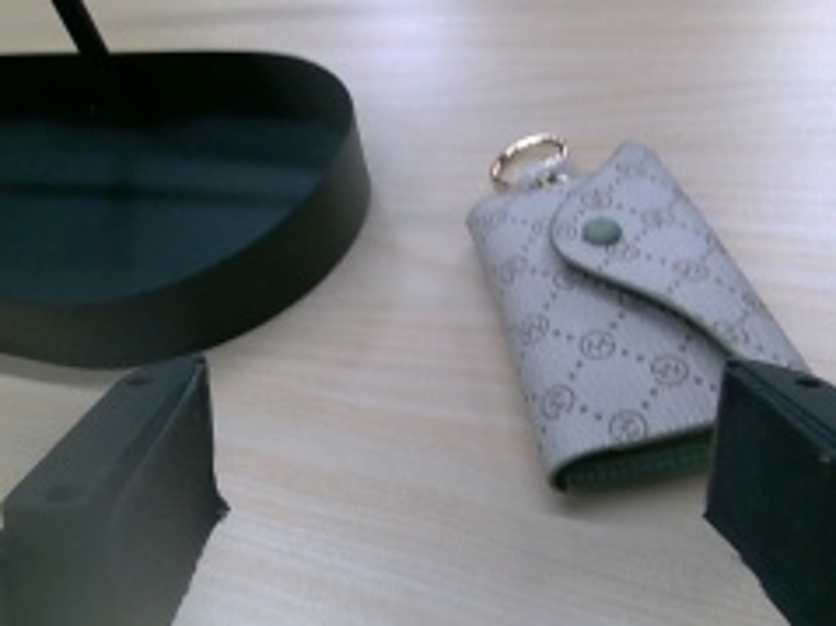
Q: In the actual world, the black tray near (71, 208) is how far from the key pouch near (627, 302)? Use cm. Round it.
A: 23cm
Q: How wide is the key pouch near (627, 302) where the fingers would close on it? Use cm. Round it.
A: 6cm
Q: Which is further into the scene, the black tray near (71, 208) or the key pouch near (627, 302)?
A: the black tray
